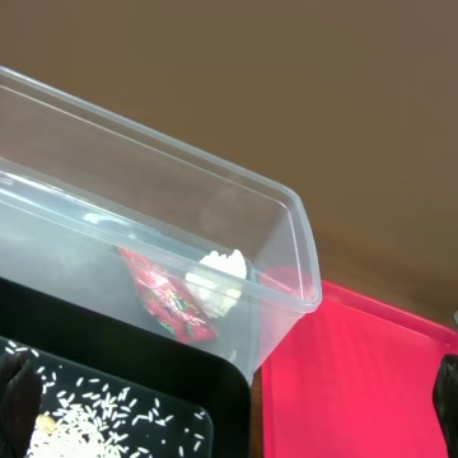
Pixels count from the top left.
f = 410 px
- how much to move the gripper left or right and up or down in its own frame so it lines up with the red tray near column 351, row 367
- 4.2 inches right, 8.5 inches down
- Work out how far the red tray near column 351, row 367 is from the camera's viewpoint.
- 15.3 inches
